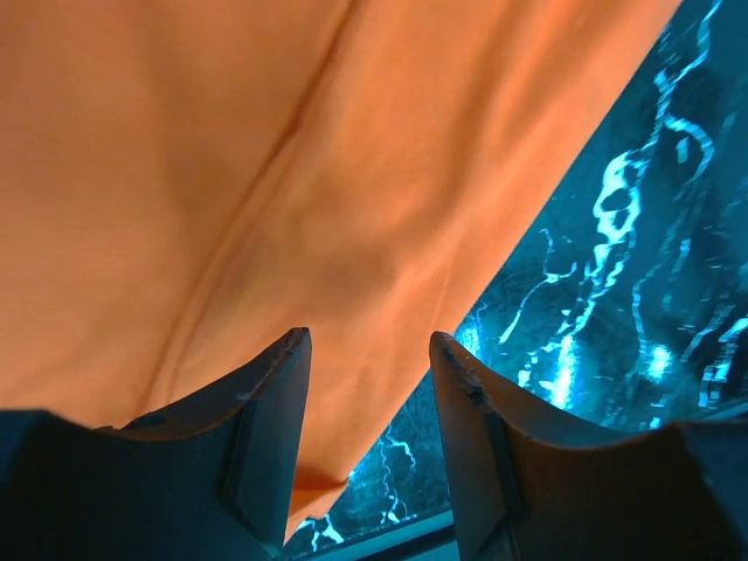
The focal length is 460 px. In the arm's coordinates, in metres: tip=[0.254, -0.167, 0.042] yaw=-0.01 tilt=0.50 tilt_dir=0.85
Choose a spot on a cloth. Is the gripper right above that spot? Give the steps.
Cloth: pixel (231, 172)
Where the gripper would land: (345, 302)
Error right in the picture ≈ -0.035 m
Error up in the picture ≈ 0.051 m
Picture right, in the arm's axes = (cos(yaw), sin(yaw)) = (cos(-0.01), sin(-0.01)) = (1.000, -0.010)
Picture up, in the arm's axes = (-sin(yaw), cos(yaw)) = (0.010, 1.000)
Move = error right × picture right + error up × picture up = -0.035 × (1.000, -0.010) + 0.051 × (0.010, 1.000) = (-0.034, 0.051) m
Goal = tip + move = (0.254, -0.167) + (-0.034, 0.051) = (0.220, -0.116) m
Length of the move = √((-0.034)² + 0.051²) = 0.061 m
Lined up (within 0.02 m)? 0.061 ≥ 0.02, so no
